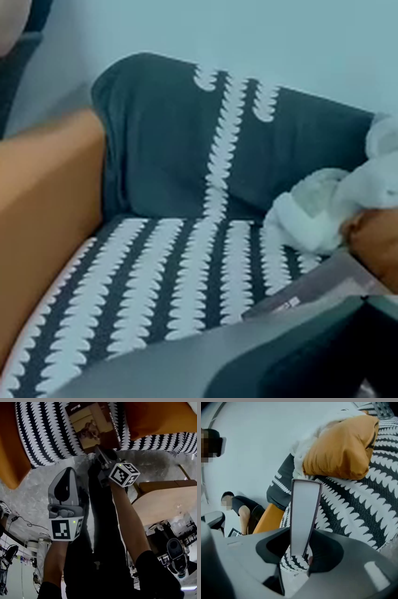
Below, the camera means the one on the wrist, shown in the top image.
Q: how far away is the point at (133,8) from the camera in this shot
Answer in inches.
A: about 22.0 inches
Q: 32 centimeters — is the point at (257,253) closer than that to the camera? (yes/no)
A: no
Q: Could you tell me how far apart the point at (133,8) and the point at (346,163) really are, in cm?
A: about 54.5 centimeters
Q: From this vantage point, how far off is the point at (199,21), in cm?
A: about 54.8 centimeters
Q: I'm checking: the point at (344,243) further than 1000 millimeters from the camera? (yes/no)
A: no
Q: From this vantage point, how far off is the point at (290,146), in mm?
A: about 540 millimeters
